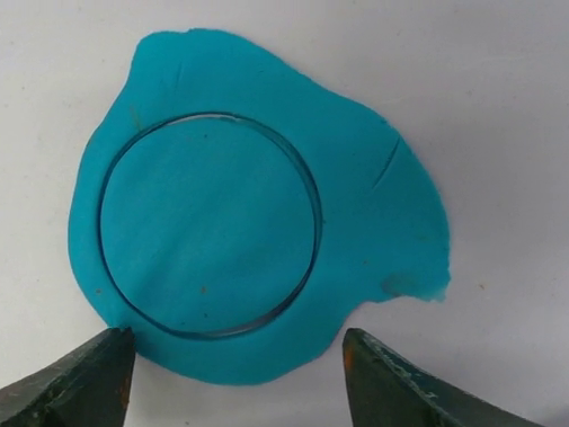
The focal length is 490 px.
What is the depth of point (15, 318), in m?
0.156
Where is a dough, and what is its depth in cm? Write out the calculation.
Pixel: (378, 203)
Opposite edges: (88, 144), (392, 298)
Size in pixels = √((392 - 88)² + (298 - 144)²) = 341 px
Real size ≈ 10.2 cm
Depth = focal length · real size / size in pixels = 490 · 10.2 / 341 = 14.7 cm
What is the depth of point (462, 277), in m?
0.147
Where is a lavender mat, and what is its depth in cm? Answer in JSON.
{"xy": [558, 135], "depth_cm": 13.9}
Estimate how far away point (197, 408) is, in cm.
15.9
